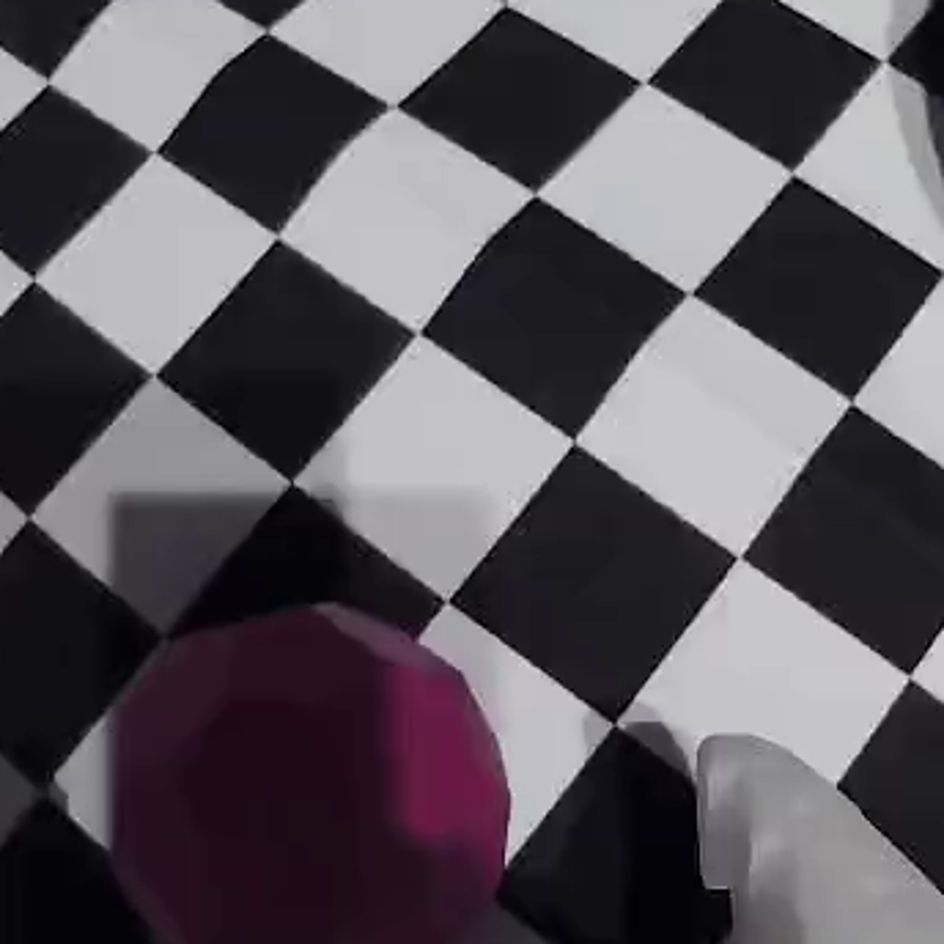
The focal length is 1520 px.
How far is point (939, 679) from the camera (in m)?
0.142
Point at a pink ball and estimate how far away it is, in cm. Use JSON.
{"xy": [311, 797], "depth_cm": 11.0}
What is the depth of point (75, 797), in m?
0.140
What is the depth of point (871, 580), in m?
0.145
